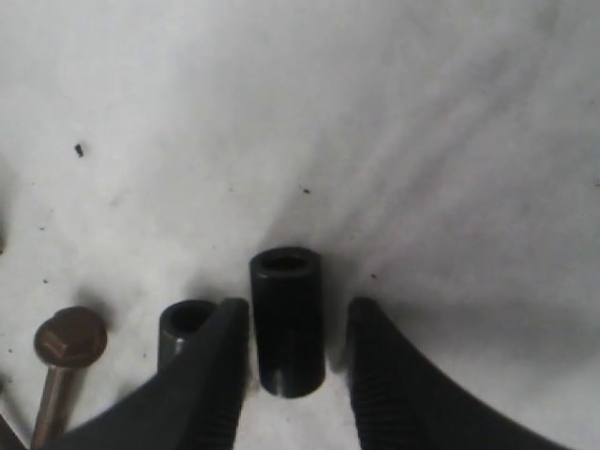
Camera-wise, the surface at (260,96) or the surface at (558,64), which is closer?
surface at (558,64)
Camera-wise, the sleeve @ (288,323) or the surface at (71,246), which is closer?
sleeve @ (288,323)
Camera-wise, the surface at (543,90) or the surface at (252,242), which is closer?
surface at (543,90)
Give the depth of the surface at (290,378) relative to the camera. [m] Digits only.
0.118
I want to know how far the surface at (452,126) is from the camera. [m] Digits only.
0.103
I'm wondering how far the surface at (452,126) is from the sleeve @ (288,323). [m] Digits only.
0.060
In three-dimensional space, how far apart are the surface at (290,378) and the surface at (543,90)? [m] Digits only.
0.088
